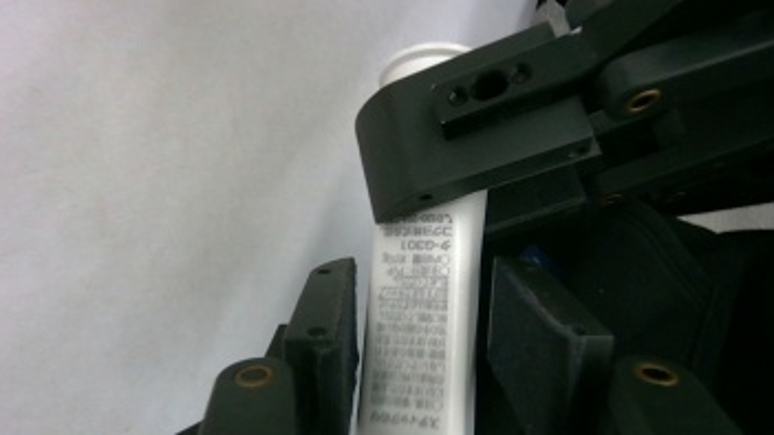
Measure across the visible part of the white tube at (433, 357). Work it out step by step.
Physical size ≈ 2.0 cm
Endpoints: (365, 354), (473, 359)
Size in the image = sqrt((473 - 365)^2 + (359 - 354)^2) = 108 px
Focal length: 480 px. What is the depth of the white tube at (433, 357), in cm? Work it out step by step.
Distance from the camera = focal length * physical size / size in the image = 480 * 2.0 / 108 = 8.9 cm
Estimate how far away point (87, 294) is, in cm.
12.9
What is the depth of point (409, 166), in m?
0.07
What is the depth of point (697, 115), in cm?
8.6
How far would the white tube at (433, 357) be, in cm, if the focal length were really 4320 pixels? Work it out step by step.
Distance from the camera = focal length * physical size / size in the image = 4320 * 2.0 / 108 = 80.0 cm
